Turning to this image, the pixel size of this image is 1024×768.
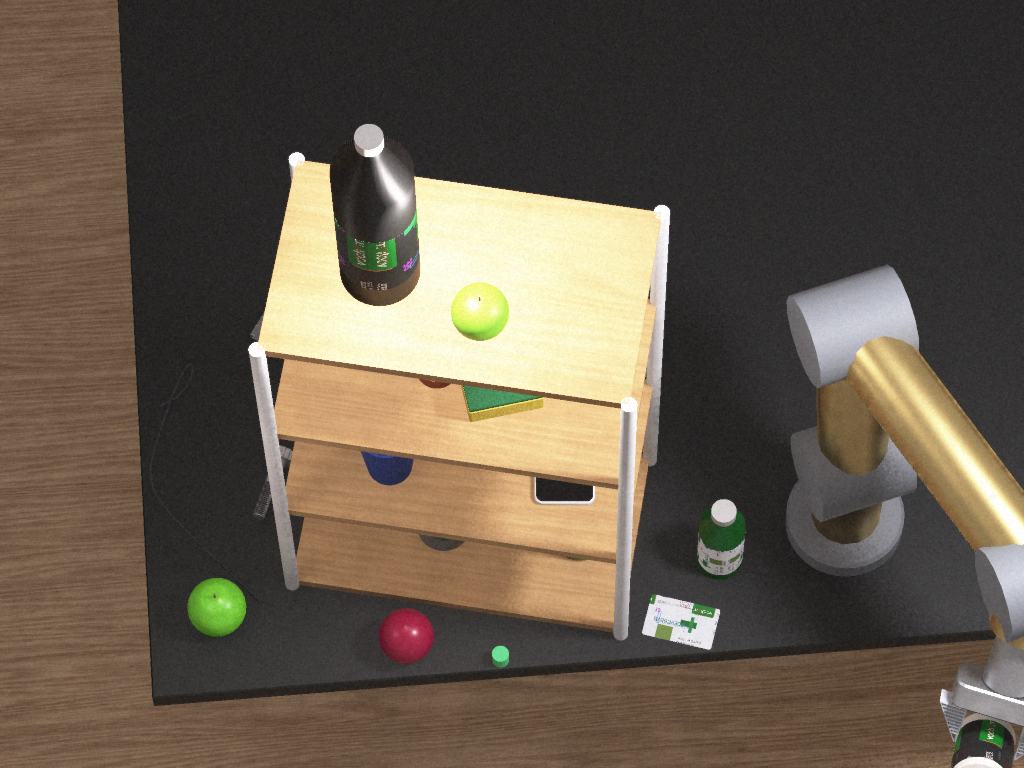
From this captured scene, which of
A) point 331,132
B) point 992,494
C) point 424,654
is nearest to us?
point 992,494

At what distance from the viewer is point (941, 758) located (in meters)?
5.840

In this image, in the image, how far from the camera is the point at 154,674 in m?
5.221

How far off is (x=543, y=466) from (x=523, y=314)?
0.784ft

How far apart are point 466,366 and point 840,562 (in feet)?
2.575

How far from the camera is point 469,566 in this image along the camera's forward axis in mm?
5260

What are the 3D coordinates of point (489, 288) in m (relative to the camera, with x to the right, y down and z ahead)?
(-0.024, -0.102, 4.613)

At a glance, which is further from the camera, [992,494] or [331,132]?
[331,132]

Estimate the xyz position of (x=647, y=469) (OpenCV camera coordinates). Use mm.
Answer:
(167, 105, 5310)

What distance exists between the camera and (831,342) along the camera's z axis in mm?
4829

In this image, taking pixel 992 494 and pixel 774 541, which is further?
pixel 774 541

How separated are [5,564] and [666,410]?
3.620 ft

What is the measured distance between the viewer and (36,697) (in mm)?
5889

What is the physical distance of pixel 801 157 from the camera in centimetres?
550.1

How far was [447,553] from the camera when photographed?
17.281 ft

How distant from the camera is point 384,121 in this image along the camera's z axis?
217.64 inches

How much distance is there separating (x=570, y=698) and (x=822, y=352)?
1.180 meters
